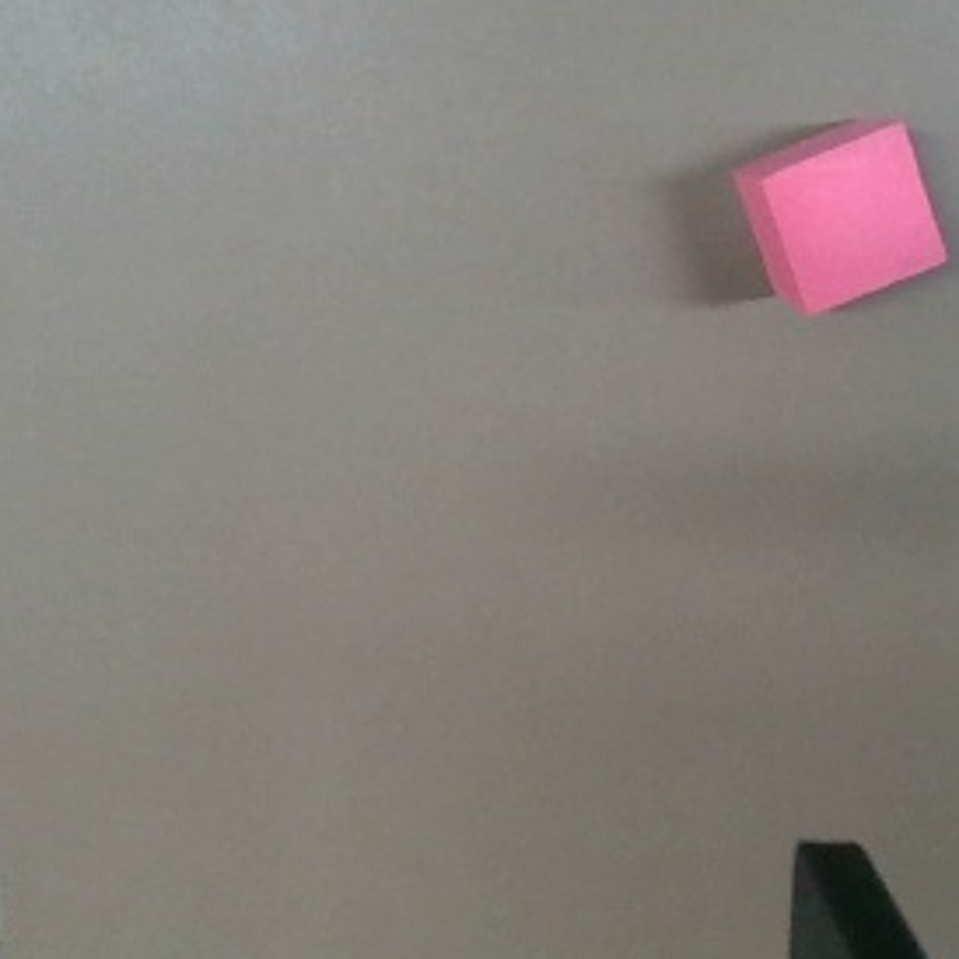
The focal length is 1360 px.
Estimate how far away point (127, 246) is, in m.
0.596
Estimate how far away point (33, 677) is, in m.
0.641
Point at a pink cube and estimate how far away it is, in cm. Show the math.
Position in the image: (838, 197)
Opposite edges: (761, 246), (923, 181)
Size in pixels = √((923 - 761)² + (246 - 181)²) = 175 px
True size ≈ 6.7 cm
Distance from the camera = focal length · true size / size in pixels = 1360 · 6.7 / 175 = 52.1 cm
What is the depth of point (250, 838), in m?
0.659
